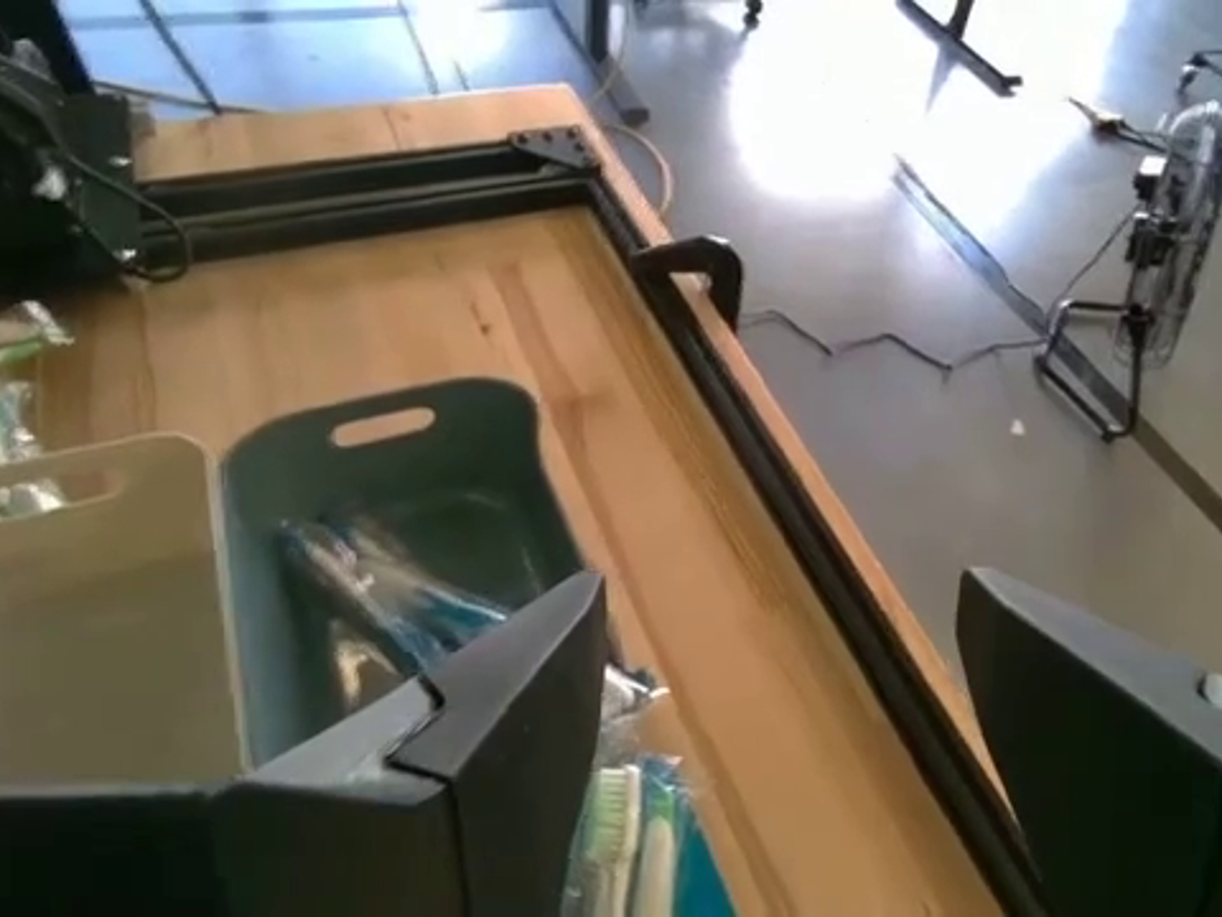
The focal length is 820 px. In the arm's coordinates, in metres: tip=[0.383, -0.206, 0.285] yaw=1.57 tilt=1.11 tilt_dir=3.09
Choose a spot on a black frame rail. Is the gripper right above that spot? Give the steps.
Black frame rail: at (754, 436)
Going straight down, the gripper lands: below the image
Gap right in the image: about 0.038 m
Gap up in the image: about 0.286 m
Image right, in the arm's axes = (cos(yaw), sin(yaw)) = (cos(1.57), sin(1.57)) = (0.001, 1.000)
Image up, in the arm's axes = (-sin(yaw), cos(yaw)) = (-1.000, 0.001)
Move = gap right * image right + gap up * image up = 0.038 * (0.001, 1.000) + 0.286 * (-1.000, 0.001) = (-0.286, 0.038) m
Target = tip + move = (0.383, -0.206) + (-0.286, 0.038) = (0.097, -0.168) m
Length of the move = sqrt((-0.286)^2 + 0.038^2) = 0.289 m
Lined up (within 0.02 m)? 0.289 >= 0.02, so no
